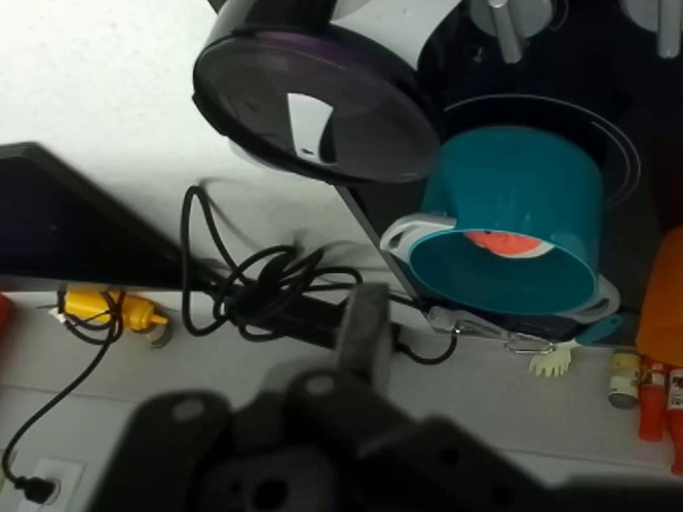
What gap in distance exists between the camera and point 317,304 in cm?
80.3

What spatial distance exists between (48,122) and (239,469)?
21.25 inches

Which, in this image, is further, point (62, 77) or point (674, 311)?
point (62, 77)

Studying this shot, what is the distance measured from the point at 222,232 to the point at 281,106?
39.0 centimetres

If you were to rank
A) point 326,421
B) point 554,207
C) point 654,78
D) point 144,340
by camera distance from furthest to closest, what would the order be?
point 144,340 > point 554,207 > point 654,78 > point 326,421

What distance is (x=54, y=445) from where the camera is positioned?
975 mm

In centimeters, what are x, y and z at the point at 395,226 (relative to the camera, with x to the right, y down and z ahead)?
(3.1, -1.7, 42.0)

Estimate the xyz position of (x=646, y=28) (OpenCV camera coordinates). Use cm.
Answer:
(14.4, -10.8, 33.6)

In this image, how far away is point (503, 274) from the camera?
0.493m

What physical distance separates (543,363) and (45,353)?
0.641 m

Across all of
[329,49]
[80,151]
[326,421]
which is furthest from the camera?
[80,151]

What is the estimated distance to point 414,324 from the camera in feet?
2.655

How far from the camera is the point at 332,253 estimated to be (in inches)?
27.10

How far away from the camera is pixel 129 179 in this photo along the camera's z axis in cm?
65.2

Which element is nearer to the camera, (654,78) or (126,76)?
(654,78)

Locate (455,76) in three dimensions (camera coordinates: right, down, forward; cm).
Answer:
(6.4, -10.2, 41.6)

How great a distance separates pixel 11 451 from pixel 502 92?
0.807 metres

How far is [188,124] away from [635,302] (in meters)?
0.383

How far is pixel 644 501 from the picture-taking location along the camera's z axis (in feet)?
0.298

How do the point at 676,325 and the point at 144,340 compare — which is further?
the point at 144,340

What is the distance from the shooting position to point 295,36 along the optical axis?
0.957 ft

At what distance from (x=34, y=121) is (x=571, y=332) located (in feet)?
1.601

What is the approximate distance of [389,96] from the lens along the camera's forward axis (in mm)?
294
